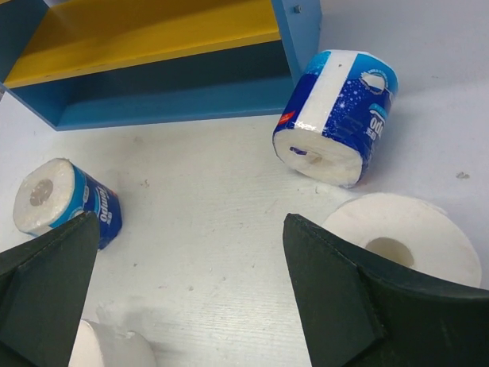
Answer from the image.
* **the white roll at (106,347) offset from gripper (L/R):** Left by 0.083 meters
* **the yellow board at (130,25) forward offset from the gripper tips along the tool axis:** 0.417 meters
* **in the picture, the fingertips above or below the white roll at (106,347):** Above
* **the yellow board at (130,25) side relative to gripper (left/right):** Left
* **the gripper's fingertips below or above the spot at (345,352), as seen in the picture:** Above
